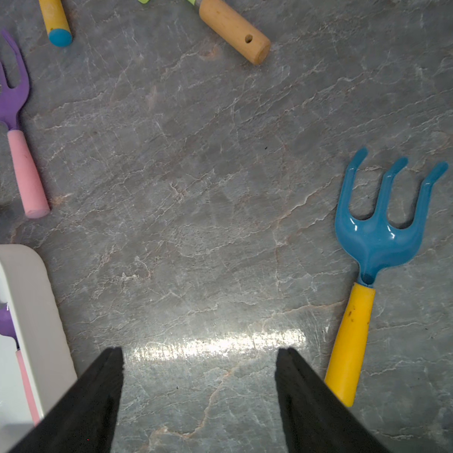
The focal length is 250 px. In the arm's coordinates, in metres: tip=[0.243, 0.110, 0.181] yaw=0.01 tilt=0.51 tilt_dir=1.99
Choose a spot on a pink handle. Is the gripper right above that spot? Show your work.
Pink handle: pixel (34, 202)
Going straight down, the gripper lands at: (234, 273)
Offset right in the picture: about -0.230 m
Offset up in the picture: about 0.068 m
Picture right, in the arm's axes = (cos(yaw), sin(yaw)) = (cos(0.01), sin(0.01)) = (1.000, 0.010)
Picture up, in the arm's axes = (-sin(yaw), cos(yaw)) = (-0.010, 1.000)
Move = offset right * picture right + offset up * picture up = -0.230 * (1.000, 0.010) + 0.068 * (-0.010, 1.000) = (-0.231, 0.066) m
New position = tip + move = (0.243, 0.110) + (-0.231, 0.066) = (0.012, 0.176) m
Length of the move = sqrt((-0.231)^2 + 0.066^2) = 0.240 m
Lined up (within 0.02 m)? 0.240 >= 0.02, so no
